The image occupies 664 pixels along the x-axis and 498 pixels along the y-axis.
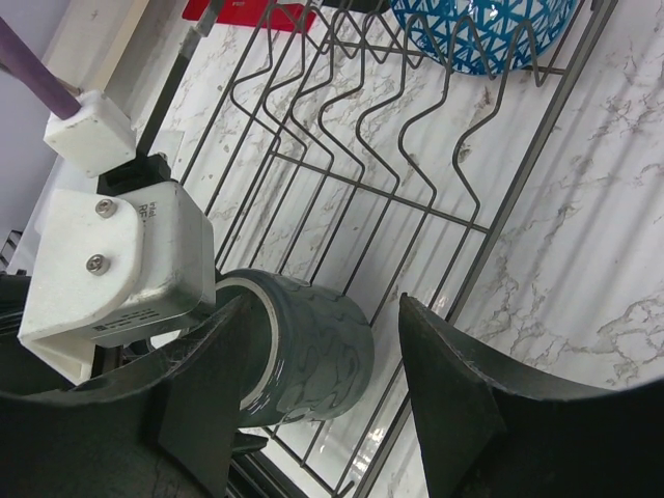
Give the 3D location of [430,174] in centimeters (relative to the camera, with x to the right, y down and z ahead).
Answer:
(7.4, -5.5, 29.9)

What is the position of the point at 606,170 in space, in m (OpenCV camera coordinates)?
(0.165, -0.047, 0.240)

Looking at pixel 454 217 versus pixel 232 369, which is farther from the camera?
pixel 454 217

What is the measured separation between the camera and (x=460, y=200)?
28.2 centimetres

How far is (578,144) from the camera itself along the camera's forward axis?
0.251m

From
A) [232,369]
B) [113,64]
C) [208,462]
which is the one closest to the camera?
[208,462]

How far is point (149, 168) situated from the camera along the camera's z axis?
13.1 centimetres

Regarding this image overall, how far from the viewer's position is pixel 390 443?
0.265 m

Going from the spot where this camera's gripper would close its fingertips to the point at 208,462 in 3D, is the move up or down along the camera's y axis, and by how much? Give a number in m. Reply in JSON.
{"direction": "down", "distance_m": 0.029}

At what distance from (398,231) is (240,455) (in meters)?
0.222

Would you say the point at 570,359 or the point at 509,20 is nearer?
the point at 570,359

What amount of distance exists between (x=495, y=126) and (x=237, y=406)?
252 millimetres

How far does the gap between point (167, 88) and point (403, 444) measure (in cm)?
29.9

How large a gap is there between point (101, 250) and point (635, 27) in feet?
1.053

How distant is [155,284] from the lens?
108 mm

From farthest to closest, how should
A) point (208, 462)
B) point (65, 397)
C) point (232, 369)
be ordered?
point (232, 369), point (208, 462), point (65, 397)

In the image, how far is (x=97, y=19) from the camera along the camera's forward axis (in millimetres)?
525

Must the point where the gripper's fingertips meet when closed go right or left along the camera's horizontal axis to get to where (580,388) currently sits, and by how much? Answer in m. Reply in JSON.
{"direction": "right", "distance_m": 0.045}

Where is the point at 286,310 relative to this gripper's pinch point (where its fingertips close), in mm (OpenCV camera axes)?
(-20, 10, 57)

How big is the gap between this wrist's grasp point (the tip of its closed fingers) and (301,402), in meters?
0.089

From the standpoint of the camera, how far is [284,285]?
221mm

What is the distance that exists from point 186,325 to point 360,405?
191 mm

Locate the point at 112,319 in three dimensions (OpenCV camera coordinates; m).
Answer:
(-0.060, 0.019, 0.112)

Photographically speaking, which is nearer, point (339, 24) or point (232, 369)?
point (232, 369)

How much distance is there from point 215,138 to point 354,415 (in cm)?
31.8

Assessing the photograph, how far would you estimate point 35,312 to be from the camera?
106 millimetres

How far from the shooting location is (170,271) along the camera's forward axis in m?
0.110
